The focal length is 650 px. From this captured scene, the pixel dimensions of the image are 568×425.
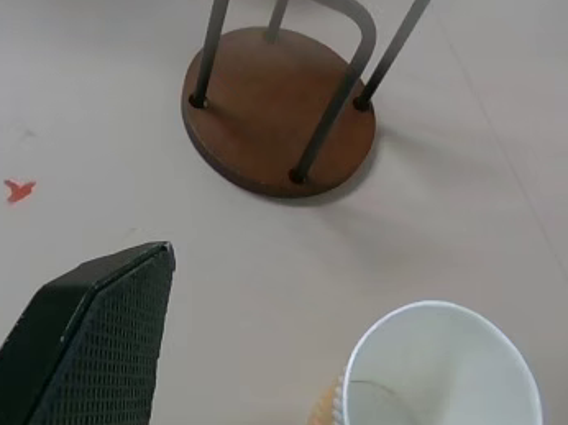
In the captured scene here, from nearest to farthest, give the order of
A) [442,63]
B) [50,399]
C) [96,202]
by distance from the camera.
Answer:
[50,399]
[96,202]
[442,63]

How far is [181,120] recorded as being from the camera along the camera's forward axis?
1.099 feet

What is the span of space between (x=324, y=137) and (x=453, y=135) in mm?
112

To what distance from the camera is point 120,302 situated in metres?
0.083

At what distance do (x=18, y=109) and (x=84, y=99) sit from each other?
3.0 centimetres

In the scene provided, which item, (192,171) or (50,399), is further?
(192,171)

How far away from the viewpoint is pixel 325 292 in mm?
314

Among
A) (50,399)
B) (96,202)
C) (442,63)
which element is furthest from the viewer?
(442,63)

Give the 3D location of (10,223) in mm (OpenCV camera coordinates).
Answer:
(-117, 5, 288)

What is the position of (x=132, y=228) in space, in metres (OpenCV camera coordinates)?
(-0.069, 0.007, 0.302)

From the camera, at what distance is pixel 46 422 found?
6.5 cm

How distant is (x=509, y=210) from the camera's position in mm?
367

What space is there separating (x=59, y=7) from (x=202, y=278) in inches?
6.47

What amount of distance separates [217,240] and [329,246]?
56mm

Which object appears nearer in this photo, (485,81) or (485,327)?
(485,327)

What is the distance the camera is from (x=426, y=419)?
29.0cm

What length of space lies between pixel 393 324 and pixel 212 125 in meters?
0.145

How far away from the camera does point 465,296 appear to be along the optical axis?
334mm

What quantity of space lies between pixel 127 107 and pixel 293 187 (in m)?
0.092

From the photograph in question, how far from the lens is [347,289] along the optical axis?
318 mm

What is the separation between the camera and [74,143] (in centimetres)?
31.3

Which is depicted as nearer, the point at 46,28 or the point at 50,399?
the point at 50,399

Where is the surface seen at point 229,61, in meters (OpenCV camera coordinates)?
(-0.029, -0.081, 0.351)
